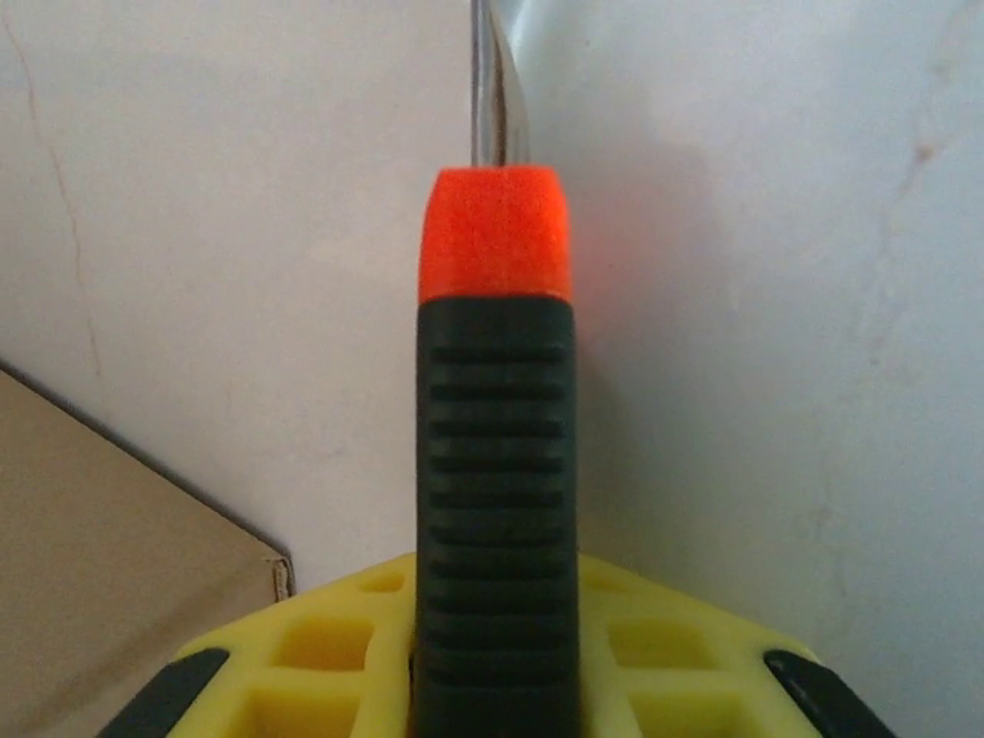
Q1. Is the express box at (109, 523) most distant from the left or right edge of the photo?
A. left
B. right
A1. B

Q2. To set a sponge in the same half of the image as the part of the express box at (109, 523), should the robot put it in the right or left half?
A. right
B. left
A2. B

